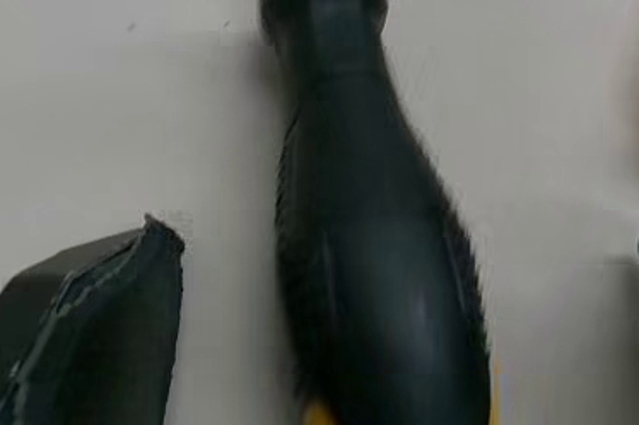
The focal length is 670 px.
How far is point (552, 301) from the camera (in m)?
0.103
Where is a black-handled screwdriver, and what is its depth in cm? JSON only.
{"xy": [376, 325], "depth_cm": 7.5}
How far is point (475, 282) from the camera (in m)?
0.085
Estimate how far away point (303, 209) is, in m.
0.085
